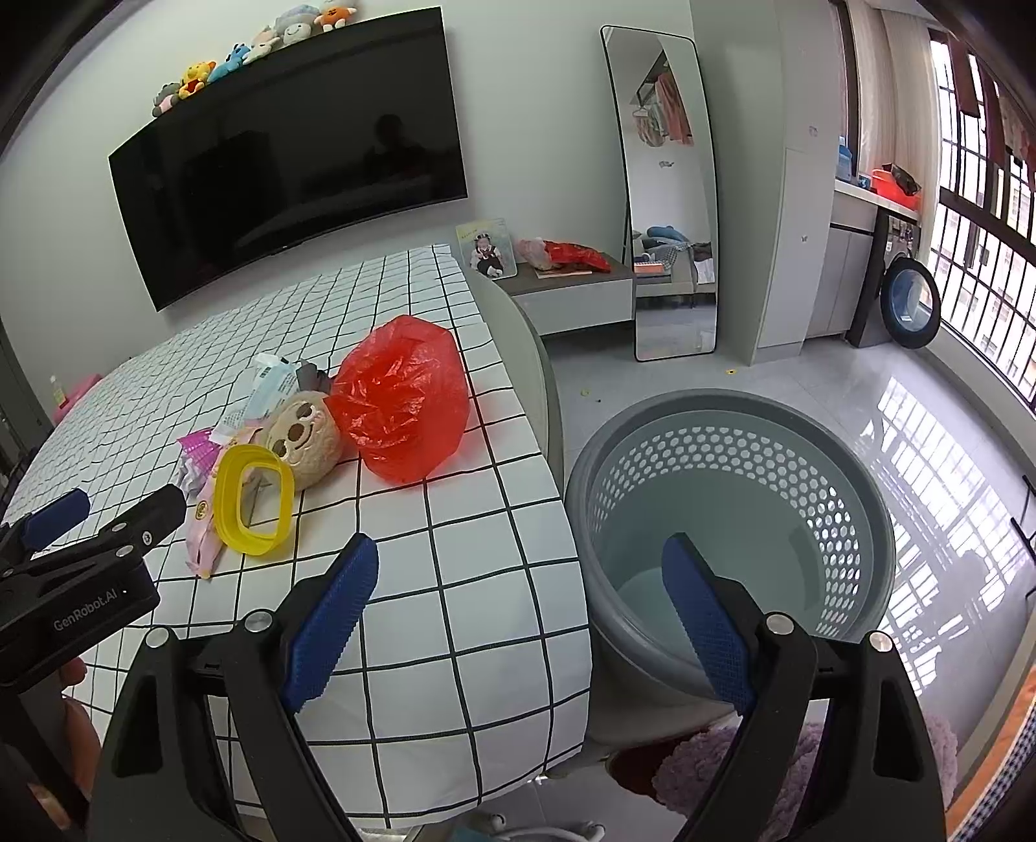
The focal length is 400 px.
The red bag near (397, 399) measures 84 mm across.
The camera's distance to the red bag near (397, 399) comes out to 224 mm.
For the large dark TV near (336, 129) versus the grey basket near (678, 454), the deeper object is the large dark TV.
